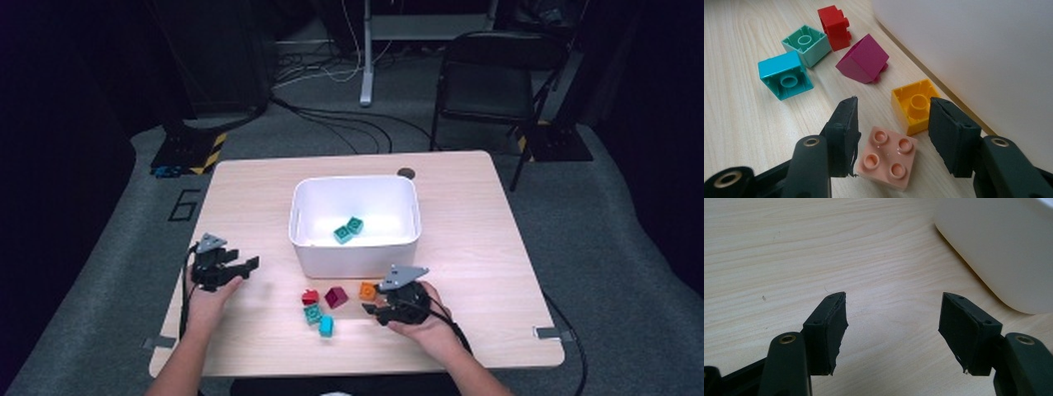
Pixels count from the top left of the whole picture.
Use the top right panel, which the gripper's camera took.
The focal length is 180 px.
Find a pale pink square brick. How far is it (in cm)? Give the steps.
Position in the image: (888, 158)
Opposite edges: (880, 182), (896, 133)
Size in the image = √((896 - 880)² + (182 - 133)²) = 52 px
Actual size ≈ 3.1 cm
Depth = focal length × actual size / size in the image = 180 × 3.1 / 52 = 10.7 cm
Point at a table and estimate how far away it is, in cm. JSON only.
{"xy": [737, 124], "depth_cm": 14.7}
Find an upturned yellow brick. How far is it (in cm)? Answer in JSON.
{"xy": [914, 105], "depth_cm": 13.8}
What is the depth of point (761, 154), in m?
0.134
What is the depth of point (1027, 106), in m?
0.095
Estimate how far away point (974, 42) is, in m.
0.103
